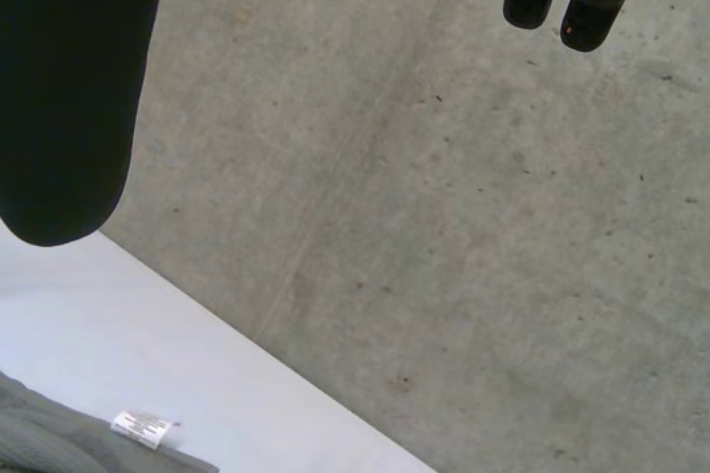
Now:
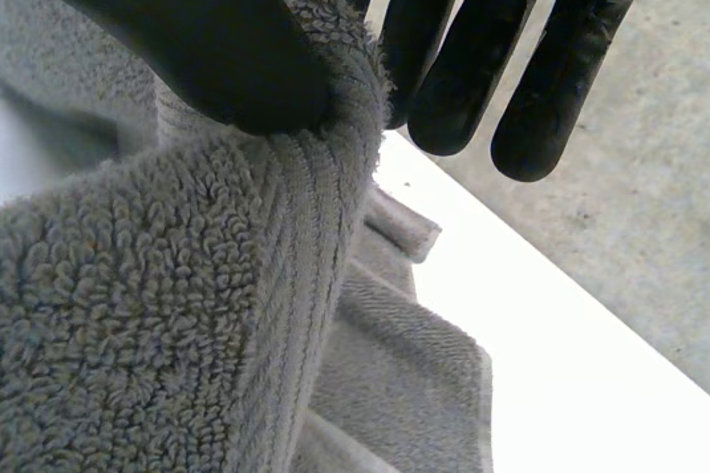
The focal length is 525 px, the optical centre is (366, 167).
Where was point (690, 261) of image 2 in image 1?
[505, 412]
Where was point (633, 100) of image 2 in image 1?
[427, 259]
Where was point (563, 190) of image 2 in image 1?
[380, 355]
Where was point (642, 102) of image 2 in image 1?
[435, 261]
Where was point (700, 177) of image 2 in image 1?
[497, 328]
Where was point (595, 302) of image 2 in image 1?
[428, 470]
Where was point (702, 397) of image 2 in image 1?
out of view
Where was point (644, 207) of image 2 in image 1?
[455, 364]
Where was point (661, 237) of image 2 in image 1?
[476, 391]
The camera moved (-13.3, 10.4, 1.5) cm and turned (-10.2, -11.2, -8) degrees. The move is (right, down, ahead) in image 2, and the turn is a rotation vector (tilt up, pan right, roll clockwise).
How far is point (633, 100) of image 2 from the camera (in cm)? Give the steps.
Match in image 1: (427, 259)
Lens distortion: small
Corrected for the turn = (427, 259) rotated by (10.2, 11.2, 8) degrees = (525, 181)
Parallax in x = 525 − 633 = -108 px
Pixels from centre = 525 − 366 = 159 px
Depth = (focal length × move right − pixels from centre × move ahead) / parallax = (525 × (-13.3) − 159 × 1.5) / (-108) = (-6982.5 − 238.5) / (-108) = -7221 / (-108) = 66.9 cm
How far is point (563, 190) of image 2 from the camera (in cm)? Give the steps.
Match in image 1: (380, 355)
Lens distortion: small
Corrected for the turn = (380, 355) rotated by (10.2, 11.2, 8) degrees = (462, 265)
Parallax in x = 462 − 563 = -101 px
Pixels from centre = 462 − 366 = 96 px
Depth = (focal length × move right − pixels from centre × move ahead) / parallax = (525 × (-13.3) − 96 × 1.5) / (-101) = (-6982.5 − 144) / (-101) = -7126.5 / (-101) = 70.6 cm
